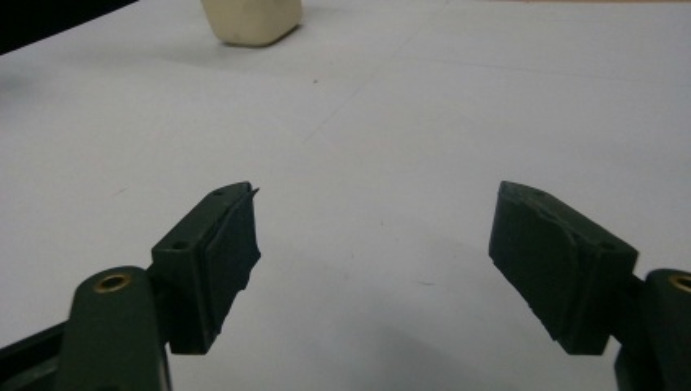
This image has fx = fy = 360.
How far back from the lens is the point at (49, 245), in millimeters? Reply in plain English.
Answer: Its depth is about 189 mm.
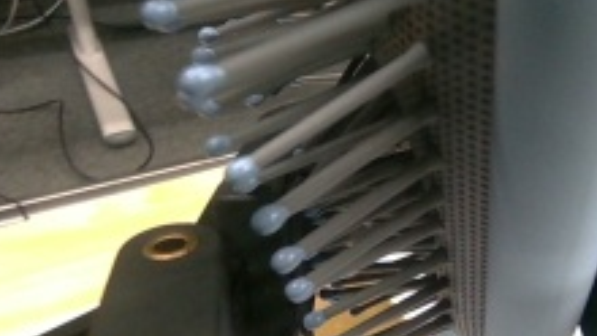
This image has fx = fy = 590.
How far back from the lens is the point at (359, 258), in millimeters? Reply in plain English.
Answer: Its depth is about 82 mm.
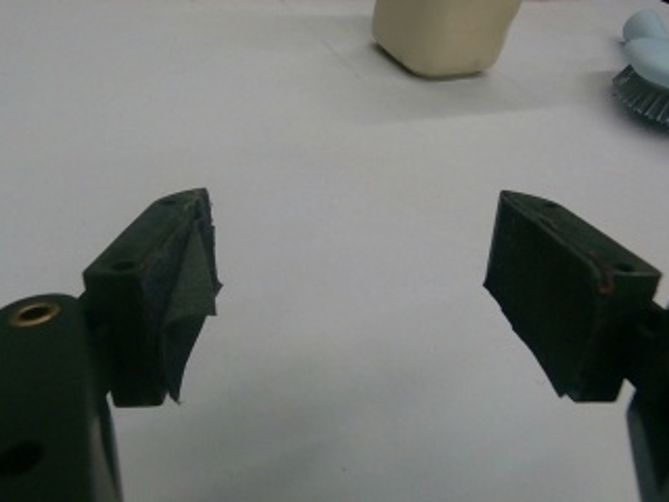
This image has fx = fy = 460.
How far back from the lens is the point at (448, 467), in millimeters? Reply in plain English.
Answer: Its depth is about 134 mm.
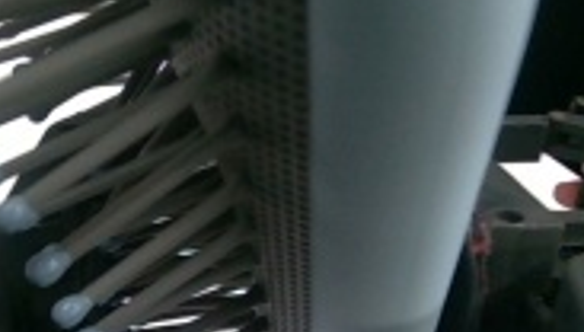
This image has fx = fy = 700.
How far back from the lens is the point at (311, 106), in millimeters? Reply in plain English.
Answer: Its depth is about 62 mm.
